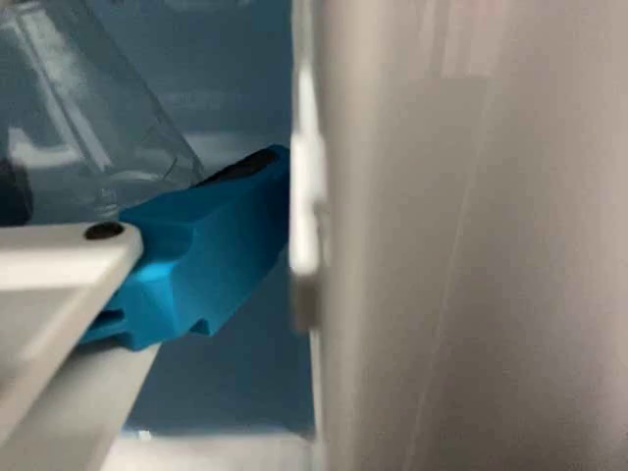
the depth at the point at (x=246, y=435) in m?
Answer:
0.187 meters.
Report the depth value at the point at (x=149, y=394). Report lengths in m.
Answer:
0.192 meters.
Depth of the point at (x=242, y=362) from the viewer in m?
Answer:
0.193 meters.
Given 0.4 meters, is the point at (x=172, y=397) nearer the camera than that?
Answer:
Yes.
Work out how far the point at (x=149, y=394) is from the point at (x=136, y=430). Report lengths in m.
Answer:
0.015 meters.
Distance of the point at (x=271, y=393) from the lens in m?
Answer:
0.191 meters.
